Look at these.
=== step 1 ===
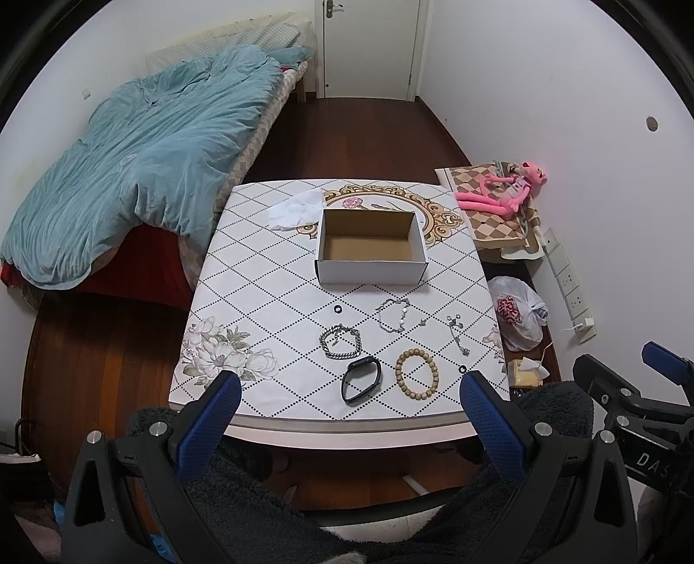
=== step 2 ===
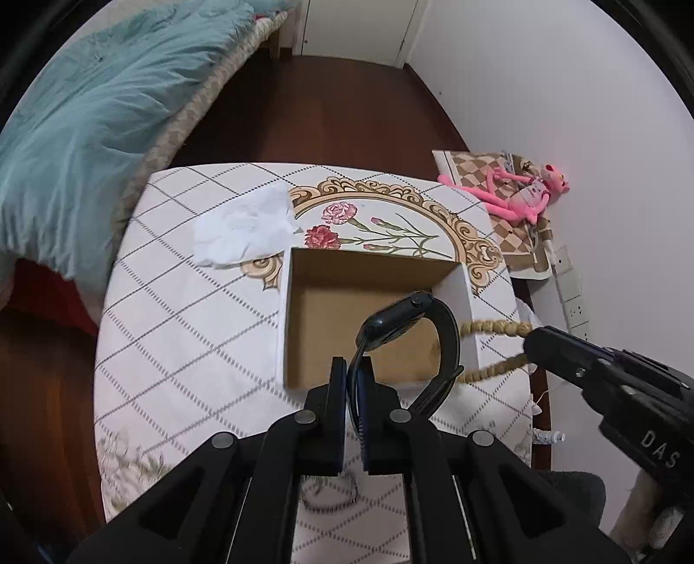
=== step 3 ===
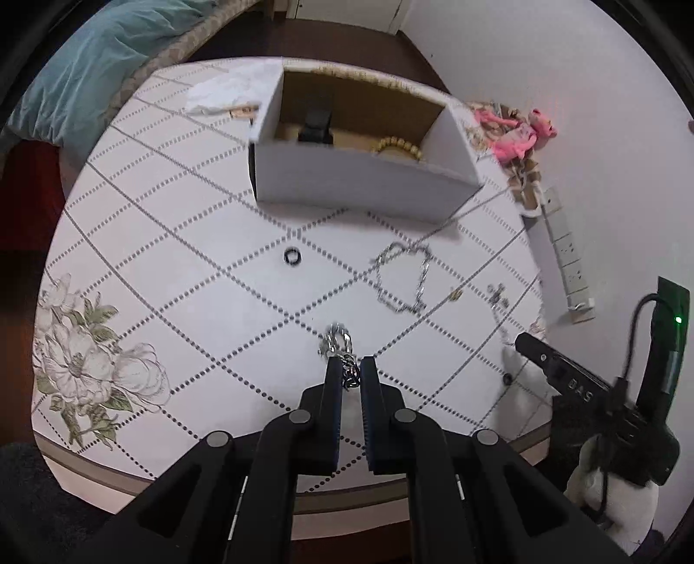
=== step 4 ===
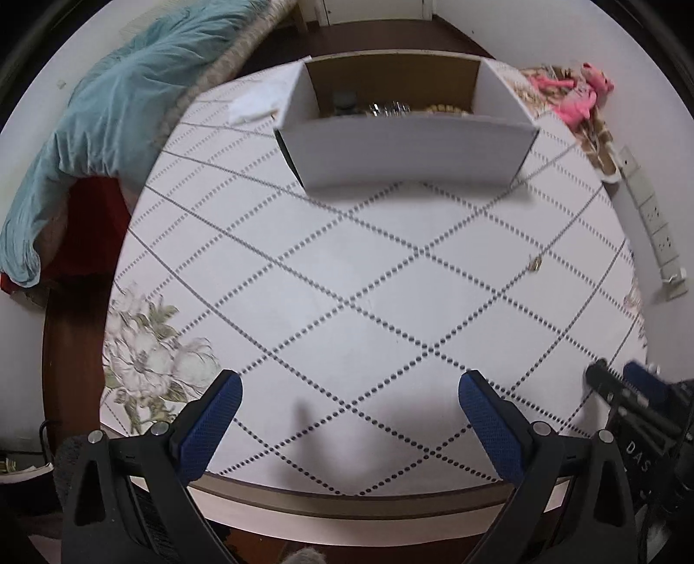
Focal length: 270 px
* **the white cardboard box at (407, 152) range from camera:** 0.162 m
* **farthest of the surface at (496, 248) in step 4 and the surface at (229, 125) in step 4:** The surface at (229, 125) in step 4
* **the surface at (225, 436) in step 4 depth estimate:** 0.158 m
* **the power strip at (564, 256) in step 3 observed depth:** 0.625 m
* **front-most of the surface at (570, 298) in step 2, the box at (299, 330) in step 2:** The box at (299, 330) in step 2
